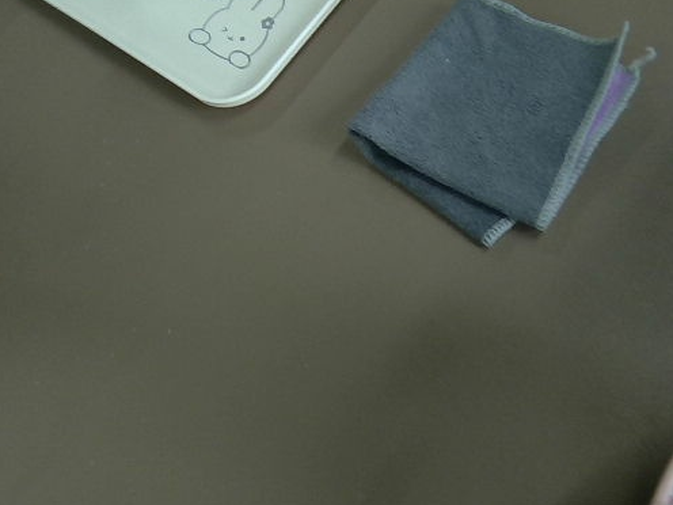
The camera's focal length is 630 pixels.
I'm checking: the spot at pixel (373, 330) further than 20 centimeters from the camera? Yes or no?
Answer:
yes
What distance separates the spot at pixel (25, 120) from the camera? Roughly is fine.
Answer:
That's 47 centimeters.
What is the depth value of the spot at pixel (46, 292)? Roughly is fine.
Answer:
41 centimeters or so.
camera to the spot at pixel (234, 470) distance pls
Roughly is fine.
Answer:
Depth: 34 centimeters.
